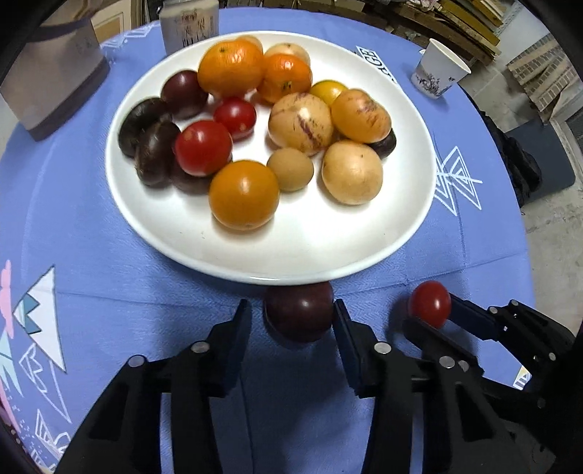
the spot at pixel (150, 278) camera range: 12.3 centimeters
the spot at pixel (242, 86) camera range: 11.5 centimeters
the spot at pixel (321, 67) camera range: 18.1 centimeters
